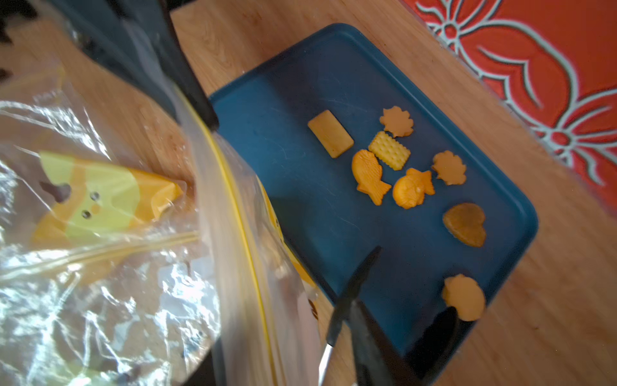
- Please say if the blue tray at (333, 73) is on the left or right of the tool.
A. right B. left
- A
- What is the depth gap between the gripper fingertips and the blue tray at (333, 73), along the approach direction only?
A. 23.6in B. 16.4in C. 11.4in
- C
